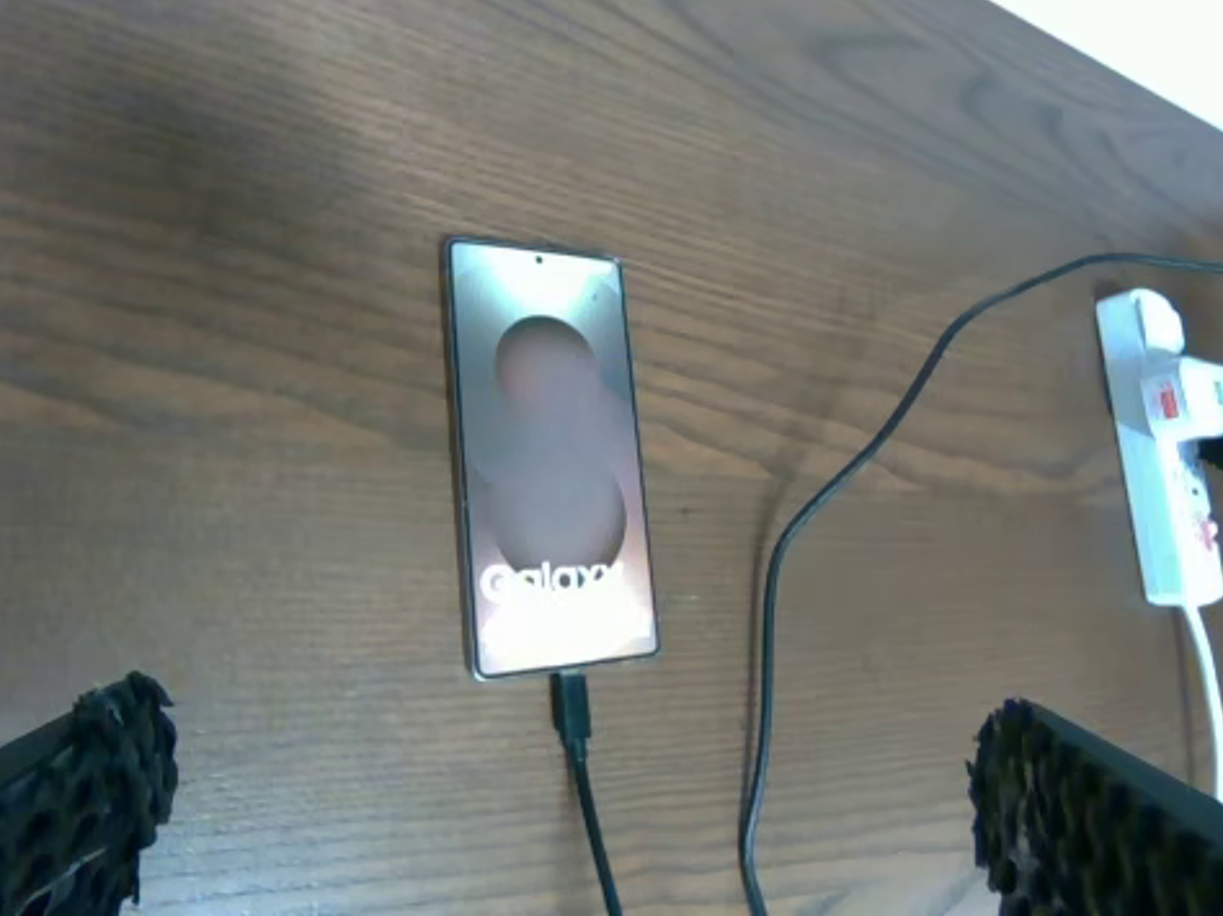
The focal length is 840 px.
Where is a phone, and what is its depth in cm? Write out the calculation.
Pixel: (548, 447)
Endpoints: (527, 250), (565, 666)
Size in the image = √((565 - 527)² + (666 - 250)²) = 418 px
Real size ≈ 16.0 cm
Distance from the camera = focal length · real size / size in the image = 840 · 16.0 / 418 = 32.2 cm
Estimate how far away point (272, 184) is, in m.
0.29
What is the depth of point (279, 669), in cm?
26.3
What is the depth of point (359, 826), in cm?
26.6
